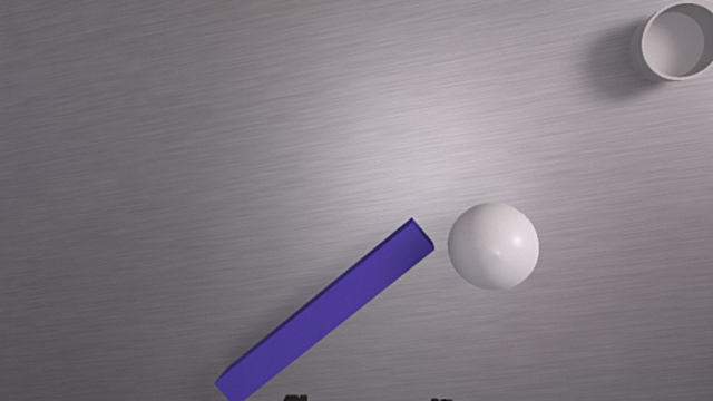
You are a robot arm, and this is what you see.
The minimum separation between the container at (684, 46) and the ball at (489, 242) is 8.2 cm.
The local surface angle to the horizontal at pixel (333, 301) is 0 degrees.
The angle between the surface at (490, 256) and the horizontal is 11 degrees.
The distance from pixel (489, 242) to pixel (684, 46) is 12.7 cm.
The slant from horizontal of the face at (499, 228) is 34 degrees.
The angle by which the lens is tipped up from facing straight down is 10 degrees.
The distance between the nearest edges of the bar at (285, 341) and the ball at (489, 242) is 0.6 cm.
